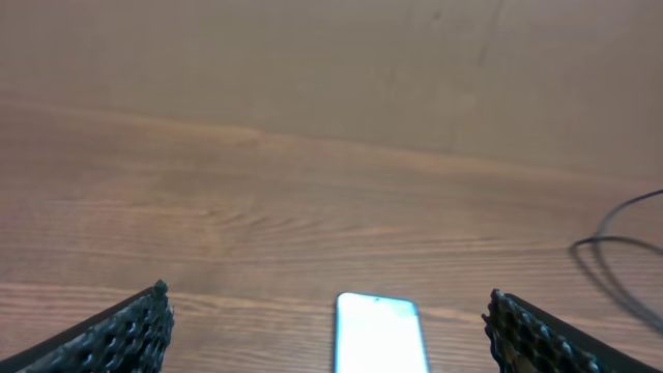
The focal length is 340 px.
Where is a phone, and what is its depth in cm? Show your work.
Location: (380, 347)
Edges: (336, 332), (421, 332)
Size in pixels = 421 − 336 = 85 px
True size ≈ 7.7 cm
Depth = focal length × true size / size in pixels = 340 × 7.7 / 85 = 30.8 cm
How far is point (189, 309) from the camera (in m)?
0.285
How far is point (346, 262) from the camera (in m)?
0.364
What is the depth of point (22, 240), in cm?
31.6
